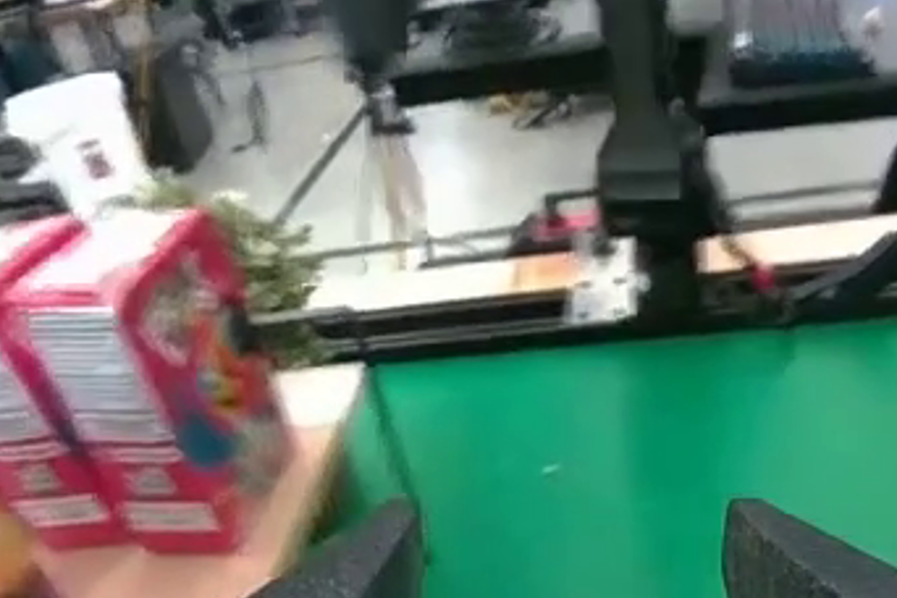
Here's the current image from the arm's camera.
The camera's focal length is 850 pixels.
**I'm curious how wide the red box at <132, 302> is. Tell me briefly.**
Approximately 0.073 m.

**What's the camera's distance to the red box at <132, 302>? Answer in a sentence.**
The red box at <132, 302> sits about 0.279 m away.

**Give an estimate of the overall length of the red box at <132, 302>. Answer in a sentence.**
It's 0.127 m long.

